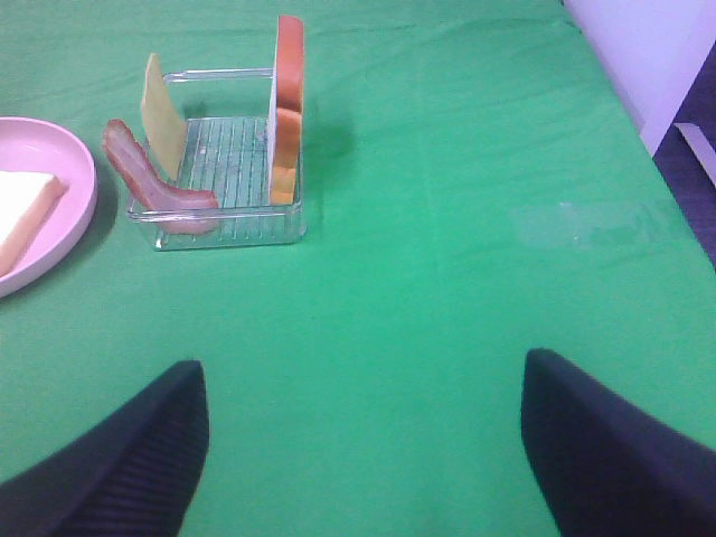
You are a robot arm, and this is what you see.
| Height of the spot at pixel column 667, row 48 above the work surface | 4.2 cm |
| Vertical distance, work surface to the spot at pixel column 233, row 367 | 0.0 cm |
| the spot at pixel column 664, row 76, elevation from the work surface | 1.8 cm |
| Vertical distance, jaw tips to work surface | 24.3 cm |
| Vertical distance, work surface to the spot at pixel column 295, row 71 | 12.1 cm |
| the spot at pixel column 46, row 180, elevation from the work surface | 2.2 cm |
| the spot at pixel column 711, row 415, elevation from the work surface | 0.0 cm |
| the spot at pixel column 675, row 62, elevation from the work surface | 3.8 cm |
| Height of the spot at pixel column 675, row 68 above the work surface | 3.3 cm |
